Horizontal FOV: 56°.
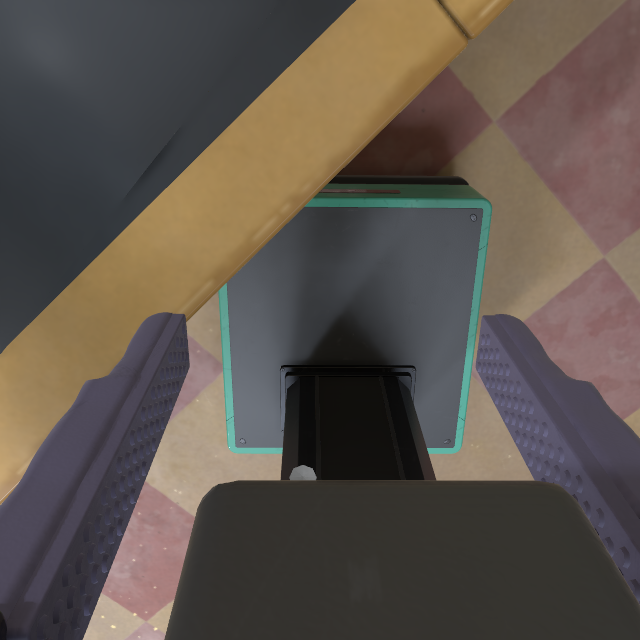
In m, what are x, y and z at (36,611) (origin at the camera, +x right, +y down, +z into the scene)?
(-0.036, 0.037, 0.076)

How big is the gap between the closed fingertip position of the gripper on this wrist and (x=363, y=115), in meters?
0.183

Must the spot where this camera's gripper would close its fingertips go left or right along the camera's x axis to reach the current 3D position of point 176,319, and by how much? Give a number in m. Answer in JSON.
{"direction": "left", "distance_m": 0.042}

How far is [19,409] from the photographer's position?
380 mm

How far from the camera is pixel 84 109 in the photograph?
305 mm

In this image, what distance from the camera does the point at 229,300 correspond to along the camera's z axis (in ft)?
2.948

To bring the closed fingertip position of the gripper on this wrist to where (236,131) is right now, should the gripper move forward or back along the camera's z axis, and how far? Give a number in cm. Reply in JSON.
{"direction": "forward", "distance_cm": 14.5}

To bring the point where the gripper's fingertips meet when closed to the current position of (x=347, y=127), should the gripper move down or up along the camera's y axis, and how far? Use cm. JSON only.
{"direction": "up", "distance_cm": 10.6}

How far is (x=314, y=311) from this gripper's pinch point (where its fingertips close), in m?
0.740

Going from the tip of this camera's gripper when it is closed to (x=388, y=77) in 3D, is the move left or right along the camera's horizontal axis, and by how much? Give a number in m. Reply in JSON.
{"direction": "right", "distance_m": 0.031}

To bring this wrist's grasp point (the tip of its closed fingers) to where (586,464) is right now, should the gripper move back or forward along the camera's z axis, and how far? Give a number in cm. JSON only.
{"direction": "back", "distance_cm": 6.4}

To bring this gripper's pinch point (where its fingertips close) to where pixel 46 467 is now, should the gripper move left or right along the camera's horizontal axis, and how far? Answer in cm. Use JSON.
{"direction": "left", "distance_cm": 5.0}

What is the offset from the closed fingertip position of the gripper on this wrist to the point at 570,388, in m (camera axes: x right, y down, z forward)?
(0.049, 0.009, -0.042)

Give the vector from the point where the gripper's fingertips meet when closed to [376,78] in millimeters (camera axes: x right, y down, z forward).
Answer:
(25, -128, 136)

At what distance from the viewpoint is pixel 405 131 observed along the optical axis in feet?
3.403

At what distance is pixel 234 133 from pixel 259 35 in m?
0.049

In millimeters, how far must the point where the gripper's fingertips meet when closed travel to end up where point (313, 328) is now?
751

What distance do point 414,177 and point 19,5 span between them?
29.59 inches

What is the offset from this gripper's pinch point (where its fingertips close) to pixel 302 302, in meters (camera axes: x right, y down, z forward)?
(-0.030, -0.032, 0.733)

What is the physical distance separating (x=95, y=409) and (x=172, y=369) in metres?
0.031
